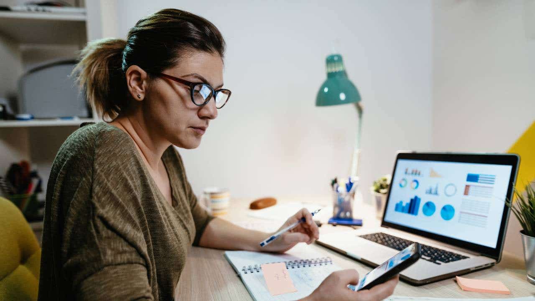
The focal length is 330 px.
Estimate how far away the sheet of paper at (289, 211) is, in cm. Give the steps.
Endpoints: (253, 217), (321, 205)
True span ≈ 30.4 cm
Span in pixels = sqrt((321 - 253)^2 + (217 - 205)^2) = 69 px
Depth = focal length * true span / span in pixels = 330 * 30.4 / 69 = 145.4 cm
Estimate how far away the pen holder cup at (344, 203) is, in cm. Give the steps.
Endpoints: (343, 191), (343, 218)
True span ≈ 10.1 cm
Span in pixels = 218 - 191 = 27 px
Depth = focal length * true span / span in pixels = 330 * 10.1 / 27 = 123.4 cm
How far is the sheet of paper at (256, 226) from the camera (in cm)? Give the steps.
Endpoints: (230, 221), (278, 229)
True span ≈ 18.0 cm
Span in pixels = sqrt((278 - 230)^2 + (229 - 221)^2) = 49 px
Depth = focal length * true span / span in pixels = 330 * 18.0 / 49 = 121.2 cm
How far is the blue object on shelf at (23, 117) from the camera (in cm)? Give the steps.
Endpoints: (14, 116), (33, 117)
True span ≈ 7.8 cm
Span in pixels = sqrt((33 - 14)^2 + (117 - 116)^2) = 19 px
Depth = focal length * true span / span in pixels = 330 * 7.8 / 19 = 135.5 cm
